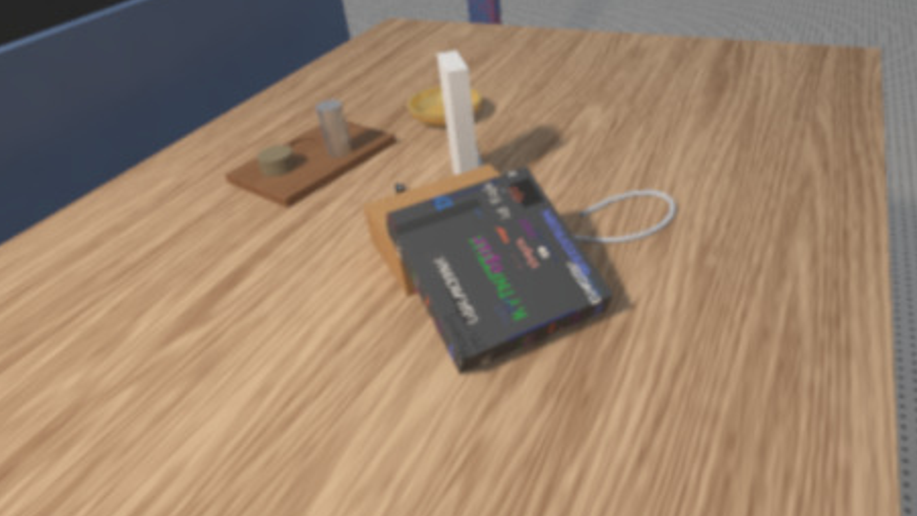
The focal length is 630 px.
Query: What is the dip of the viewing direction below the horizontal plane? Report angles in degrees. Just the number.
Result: 37
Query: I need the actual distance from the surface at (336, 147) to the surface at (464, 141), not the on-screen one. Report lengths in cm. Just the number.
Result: 17.2
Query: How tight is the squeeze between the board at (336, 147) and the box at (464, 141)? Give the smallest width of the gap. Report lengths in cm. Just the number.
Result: 10.5
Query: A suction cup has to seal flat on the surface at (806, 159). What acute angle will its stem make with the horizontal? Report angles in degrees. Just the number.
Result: 90
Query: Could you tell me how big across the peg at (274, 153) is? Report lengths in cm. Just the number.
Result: 3.8
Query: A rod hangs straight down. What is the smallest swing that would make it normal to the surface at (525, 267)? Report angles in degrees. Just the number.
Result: 22
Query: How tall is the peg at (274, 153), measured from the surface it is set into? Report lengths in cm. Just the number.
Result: 1.9
